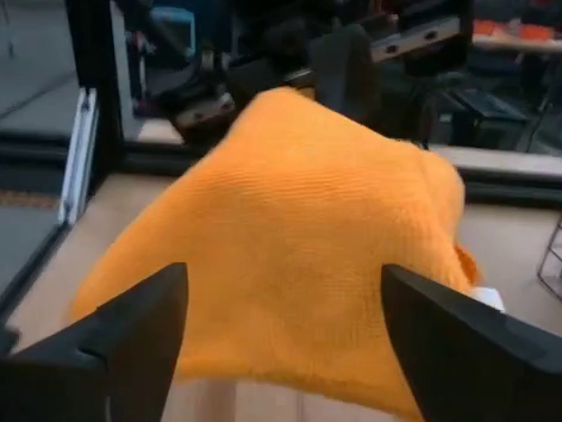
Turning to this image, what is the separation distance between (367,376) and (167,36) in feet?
1.35

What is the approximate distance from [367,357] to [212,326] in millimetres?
48

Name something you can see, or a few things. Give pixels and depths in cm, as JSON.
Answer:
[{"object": "towel", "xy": [282, 222], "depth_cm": 12.0}]

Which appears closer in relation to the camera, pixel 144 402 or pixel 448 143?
pixel 144 402

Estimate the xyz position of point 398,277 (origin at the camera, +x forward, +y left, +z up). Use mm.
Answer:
(99, -29, -17)

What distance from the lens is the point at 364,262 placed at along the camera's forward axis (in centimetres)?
11.6

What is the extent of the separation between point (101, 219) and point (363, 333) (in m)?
0.35

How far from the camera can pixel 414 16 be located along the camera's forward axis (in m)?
0.21

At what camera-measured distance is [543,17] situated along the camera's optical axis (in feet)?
9.09

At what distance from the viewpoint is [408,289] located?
0.09m

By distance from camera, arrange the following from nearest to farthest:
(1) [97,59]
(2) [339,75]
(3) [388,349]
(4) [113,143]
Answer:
(3) [388,349] < (2) [339,75] < (1) [97,59] < (4) [113,143]

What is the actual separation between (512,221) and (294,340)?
0.47 metres

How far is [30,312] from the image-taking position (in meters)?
0.29

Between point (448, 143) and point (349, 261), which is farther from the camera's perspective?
point (448, 143)

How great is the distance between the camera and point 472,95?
2.17m

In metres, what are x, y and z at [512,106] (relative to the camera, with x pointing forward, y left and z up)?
(2.080, -1.187, 0.536)

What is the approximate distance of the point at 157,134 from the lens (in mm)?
540

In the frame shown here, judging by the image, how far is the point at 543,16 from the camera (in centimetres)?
276.6
